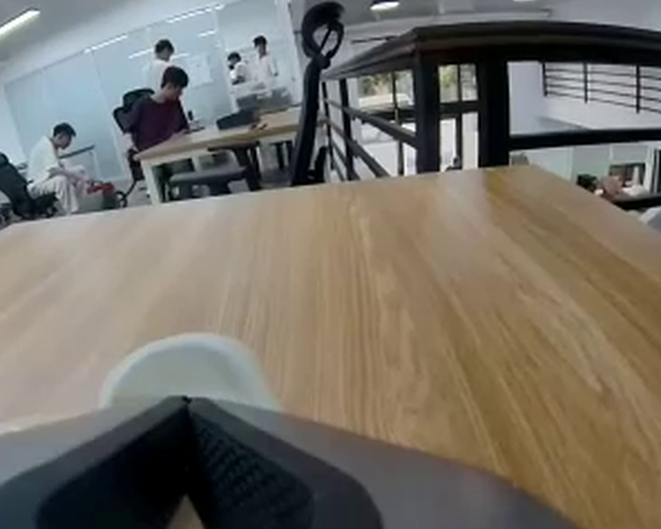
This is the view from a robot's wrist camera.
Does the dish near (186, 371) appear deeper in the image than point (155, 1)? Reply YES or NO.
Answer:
NO
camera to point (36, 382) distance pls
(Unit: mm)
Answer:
Approx. 194 millimeters
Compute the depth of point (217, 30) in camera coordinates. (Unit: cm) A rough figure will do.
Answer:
Approx. 394 centimeters
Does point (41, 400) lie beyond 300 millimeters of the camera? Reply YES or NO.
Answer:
NO
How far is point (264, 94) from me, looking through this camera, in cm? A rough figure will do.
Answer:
Approx. 286 centimeters
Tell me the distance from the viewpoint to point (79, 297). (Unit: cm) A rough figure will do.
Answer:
Approx. 31 centimeters
